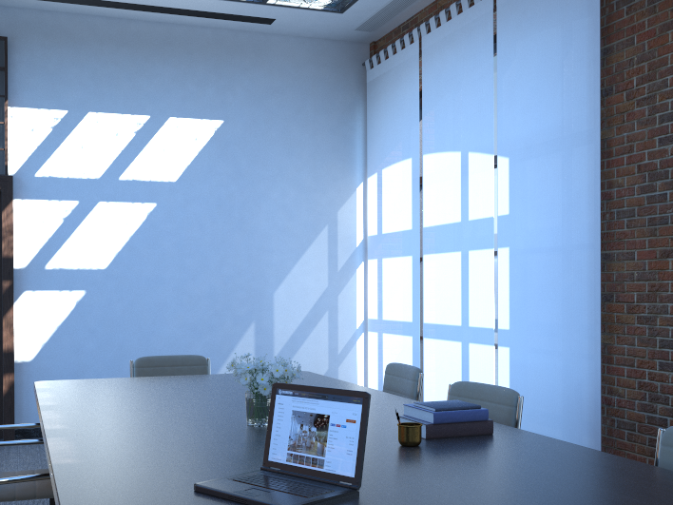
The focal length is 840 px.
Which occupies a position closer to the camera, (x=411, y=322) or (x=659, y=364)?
(x=659, y=364)

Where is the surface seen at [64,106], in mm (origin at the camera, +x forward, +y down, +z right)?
(7975, -1372, -2575)

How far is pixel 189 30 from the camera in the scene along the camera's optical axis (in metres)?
8.44

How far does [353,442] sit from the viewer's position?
2.32m

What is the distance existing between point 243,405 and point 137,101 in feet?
16.2

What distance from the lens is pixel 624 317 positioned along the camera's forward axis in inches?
209

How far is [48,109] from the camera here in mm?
7923

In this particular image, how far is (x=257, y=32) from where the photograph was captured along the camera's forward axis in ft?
28.5

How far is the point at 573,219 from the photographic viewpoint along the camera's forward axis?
18.6 feet

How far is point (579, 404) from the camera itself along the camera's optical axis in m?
5.57

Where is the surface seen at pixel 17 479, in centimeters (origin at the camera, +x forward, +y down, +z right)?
(324, 89, -125)

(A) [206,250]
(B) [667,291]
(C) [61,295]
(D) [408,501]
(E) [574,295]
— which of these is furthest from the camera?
(A) [206,250]

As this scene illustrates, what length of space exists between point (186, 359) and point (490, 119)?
2991 mm

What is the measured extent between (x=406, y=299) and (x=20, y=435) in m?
3.83

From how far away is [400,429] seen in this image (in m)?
3.00

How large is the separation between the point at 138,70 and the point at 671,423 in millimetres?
5807

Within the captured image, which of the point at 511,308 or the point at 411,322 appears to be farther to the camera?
the point at 411,322

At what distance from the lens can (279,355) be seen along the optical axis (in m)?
8.63

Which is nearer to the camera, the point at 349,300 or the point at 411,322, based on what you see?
the point at 411,322

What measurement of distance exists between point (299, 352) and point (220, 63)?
120 inches

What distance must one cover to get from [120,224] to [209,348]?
4.91 ft

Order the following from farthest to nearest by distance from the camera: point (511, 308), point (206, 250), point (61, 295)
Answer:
point (206, 250), point (61, 295), point (511, 308)

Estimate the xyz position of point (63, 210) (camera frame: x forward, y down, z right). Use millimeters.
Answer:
(7924, -394, -2583)
